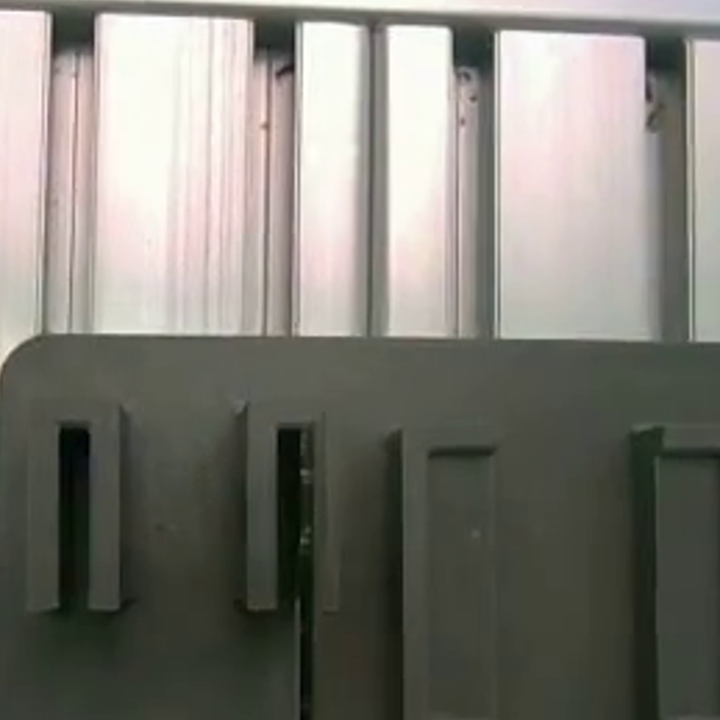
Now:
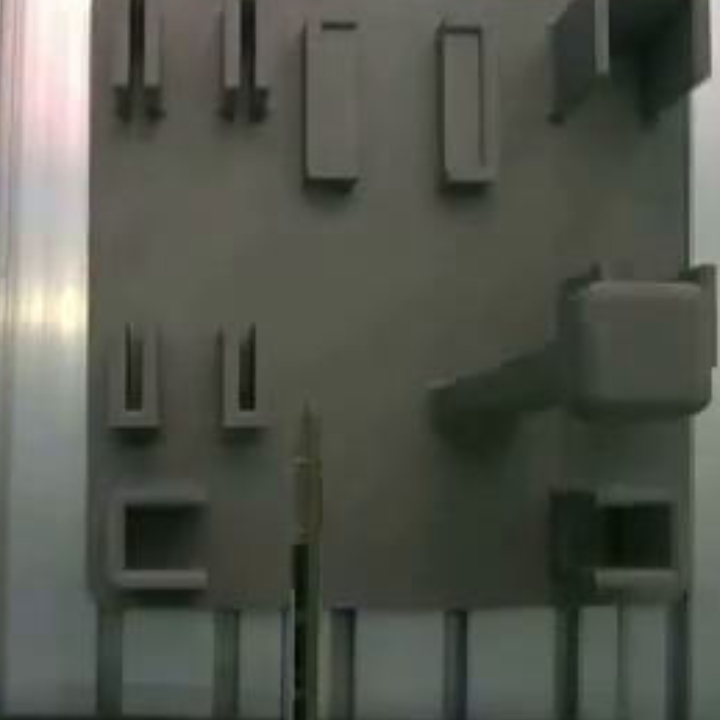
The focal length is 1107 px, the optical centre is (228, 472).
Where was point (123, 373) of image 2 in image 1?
out of view
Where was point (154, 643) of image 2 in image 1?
out of view
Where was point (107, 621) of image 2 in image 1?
out of view
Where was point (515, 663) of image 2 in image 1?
out of view
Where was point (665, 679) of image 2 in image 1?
out of view
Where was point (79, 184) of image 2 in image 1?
out of view
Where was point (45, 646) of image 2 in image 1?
out of view
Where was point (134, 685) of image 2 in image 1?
out of view
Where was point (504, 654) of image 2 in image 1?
out of view
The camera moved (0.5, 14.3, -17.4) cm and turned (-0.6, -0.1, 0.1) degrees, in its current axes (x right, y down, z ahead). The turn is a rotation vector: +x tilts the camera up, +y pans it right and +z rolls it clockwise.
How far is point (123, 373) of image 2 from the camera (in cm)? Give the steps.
In image 1: out of view, so can't triangulate
Depth by eye ~ 35.1 cm
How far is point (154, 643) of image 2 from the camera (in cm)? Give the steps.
In image 1: out of view, so can't triangulate
Depth by eye ~ 37.6 cm
